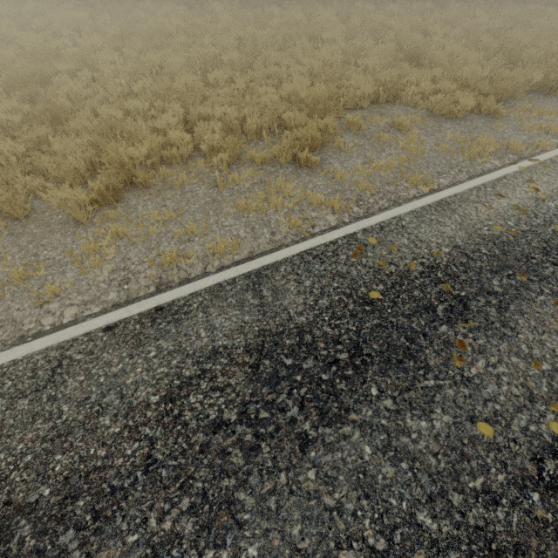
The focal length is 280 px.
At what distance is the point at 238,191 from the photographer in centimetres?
511

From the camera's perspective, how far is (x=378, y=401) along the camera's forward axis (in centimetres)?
277

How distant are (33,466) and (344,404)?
285cm

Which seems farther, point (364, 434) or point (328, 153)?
point (328, 153)

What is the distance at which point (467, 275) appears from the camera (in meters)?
3.75

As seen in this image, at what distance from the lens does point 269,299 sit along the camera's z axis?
3.53 meters

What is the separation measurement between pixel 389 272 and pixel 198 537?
134 inches

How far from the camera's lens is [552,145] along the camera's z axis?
6.17 meters

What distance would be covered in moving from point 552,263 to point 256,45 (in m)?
10.2

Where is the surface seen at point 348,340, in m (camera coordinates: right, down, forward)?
(0.79, 0.70, 3.17)

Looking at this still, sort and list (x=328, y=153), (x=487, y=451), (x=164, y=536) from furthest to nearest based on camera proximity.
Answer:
(x=328, y=153)
(x=487, y=451)
(x=164, y=536)

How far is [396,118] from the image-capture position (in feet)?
21.2

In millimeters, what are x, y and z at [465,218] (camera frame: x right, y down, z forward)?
(2989, -973, 4480)

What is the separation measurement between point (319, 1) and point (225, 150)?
12813mm

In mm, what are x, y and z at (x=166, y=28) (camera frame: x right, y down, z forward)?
(-3978, -8900, 9906)

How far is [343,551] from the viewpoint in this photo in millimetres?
2123

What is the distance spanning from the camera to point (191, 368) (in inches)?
117

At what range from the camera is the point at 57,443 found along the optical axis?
255 cm

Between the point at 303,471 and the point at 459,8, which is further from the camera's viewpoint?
the point at 459,8

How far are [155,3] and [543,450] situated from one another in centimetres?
1704

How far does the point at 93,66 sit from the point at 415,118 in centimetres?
907

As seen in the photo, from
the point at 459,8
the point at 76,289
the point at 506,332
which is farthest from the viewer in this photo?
the point at 459,8

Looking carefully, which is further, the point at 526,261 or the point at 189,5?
the point at 189,5
